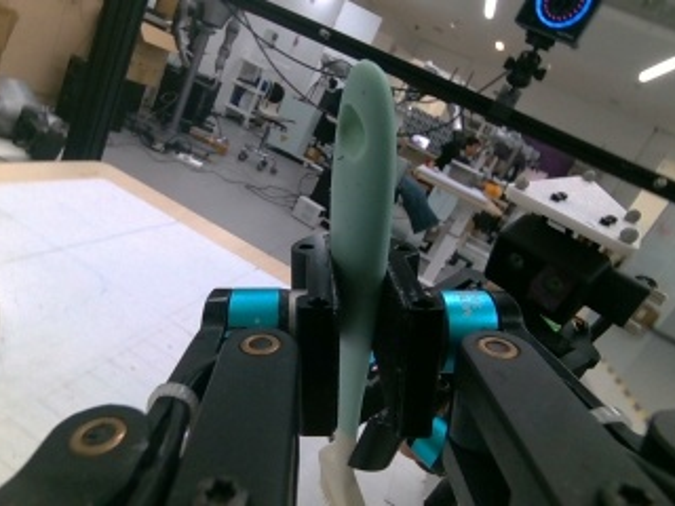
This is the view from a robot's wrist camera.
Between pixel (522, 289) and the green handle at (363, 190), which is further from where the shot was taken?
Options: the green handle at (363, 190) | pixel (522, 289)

pixel (522, 289)

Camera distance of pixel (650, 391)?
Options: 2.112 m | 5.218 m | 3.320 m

3.320 m

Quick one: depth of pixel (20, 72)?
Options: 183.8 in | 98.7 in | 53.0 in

98.7 in

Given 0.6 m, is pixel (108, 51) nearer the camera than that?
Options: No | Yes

No

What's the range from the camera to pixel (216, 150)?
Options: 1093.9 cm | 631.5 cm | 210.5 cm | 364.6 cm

364.6 cm

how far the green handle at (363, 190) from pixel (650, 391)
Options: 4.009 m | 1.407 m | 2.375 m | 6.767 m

4.009 m

